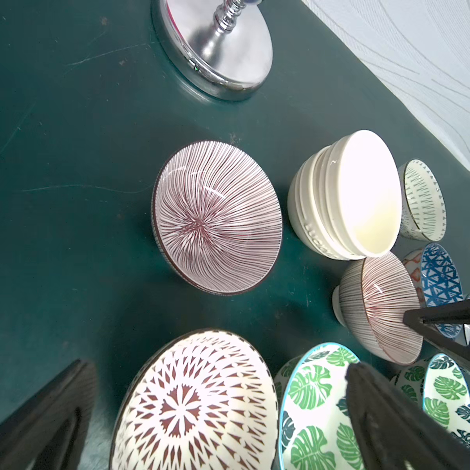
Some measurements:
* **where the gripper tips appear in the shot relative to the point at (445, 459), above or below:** above
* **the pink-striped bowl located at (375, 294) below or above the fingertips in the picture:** above
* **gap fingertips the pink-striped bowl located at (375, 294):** 0.270 m
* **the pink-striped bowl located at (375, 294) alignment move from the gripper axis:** right 0.175 m and down 0.110 m
